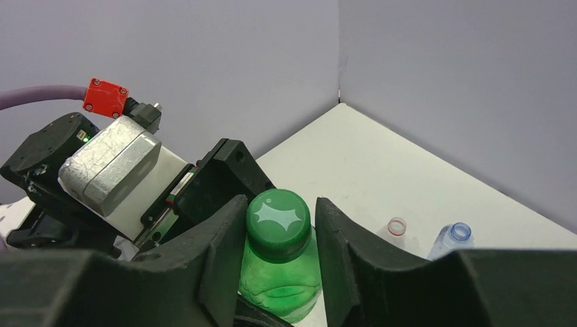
Q: If you nudge a selection box from the bottle at (455, 236) to the green cap at (277, 214) on this image using arrow keys, do you press left or right?
A: left
Q: When the wrist drifts right in the image from above the green cap at (277, 214), is it going away from or toward the bottle at (455, 236)?
A: toward
